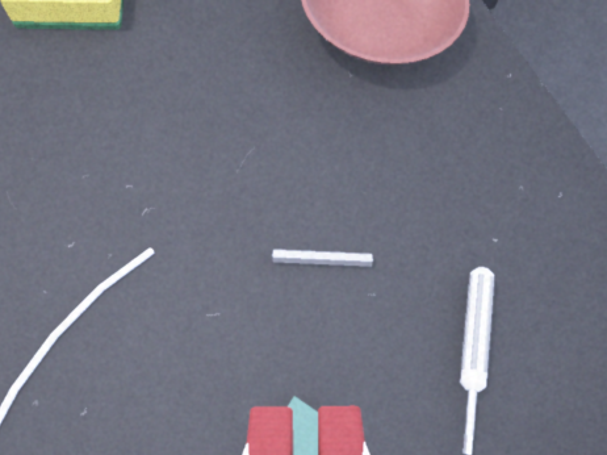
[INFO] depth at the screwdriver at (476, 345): 312 mm
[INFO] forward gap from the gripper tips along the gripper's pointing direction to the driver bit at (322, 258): 208 mm
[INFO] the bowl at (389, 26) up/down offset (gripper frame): up 44 mm
